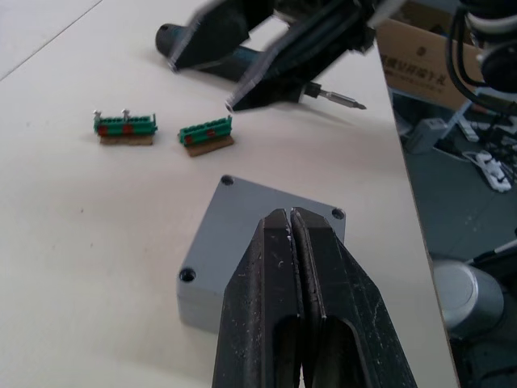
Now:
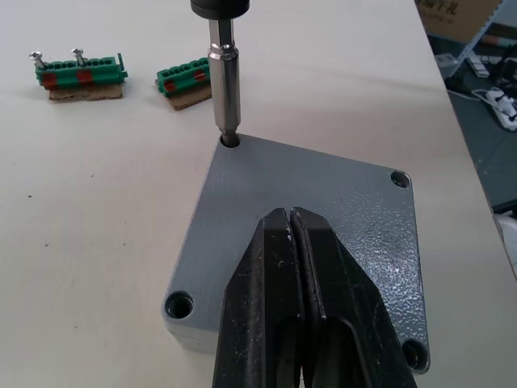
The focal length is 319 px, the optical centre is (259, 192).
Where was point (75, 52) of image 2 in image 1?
[124, 112]
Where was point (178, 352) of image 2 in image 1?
[178, 324]
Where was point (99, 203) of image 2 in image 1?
[131, 219]
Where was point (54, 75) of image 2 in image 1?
[106, 127]
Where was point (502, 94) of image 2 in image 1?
[491, 157]
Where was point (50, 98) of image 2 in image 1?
[100, 142]
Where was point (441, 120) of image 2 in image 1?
[395, 177]
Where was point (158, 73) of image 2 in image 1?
[181, 130]
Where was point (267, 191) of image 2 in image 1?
[246, 213]
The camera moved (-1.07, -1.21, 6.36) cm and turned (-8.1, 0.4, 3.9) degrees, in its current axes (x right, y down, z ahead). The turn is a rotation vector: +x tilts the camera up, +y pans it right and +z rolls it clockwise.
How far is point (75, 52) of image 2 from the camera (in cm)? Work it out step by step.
Same point in image 1: (124, 112)
Lens distortion: small
Without the rotation = (124, 112) rotated by (8.1, -0.4, -3.9) degrees = (108, 72)
Disparity in x = 108 - 75 = 33 px
Pixels from centre = 108 - 259 = -151 px
Depth = (focal length · move right - pixels from centre · move ahead) / disparity = (319 · (-1.07) - (-151) · 6.36) / 33 = (-341.33 - (-960.36)) / 33 = 619.03 / 33 = 18.8 cm
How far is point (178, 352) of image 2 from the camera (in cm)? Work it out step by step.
Same point in image 1: (178, 324)
Lens distortion: small
Without the rotation = (178, 324) rotated by (8.1, -0.4, -3.9) degrees = (187, 279)
Disparity in y = 279 - 352 = -73 px
Pixels from centre = 279 - 192 = 87 px
Depth = (focal length · move down - pixels from centre · move ahead) / disparity = (319 · (-1.21) - 87 · 6.36) / (-73) = (-385.99 - 553.32) / (-73) = -939.31 / (-73) = 12.9 cm
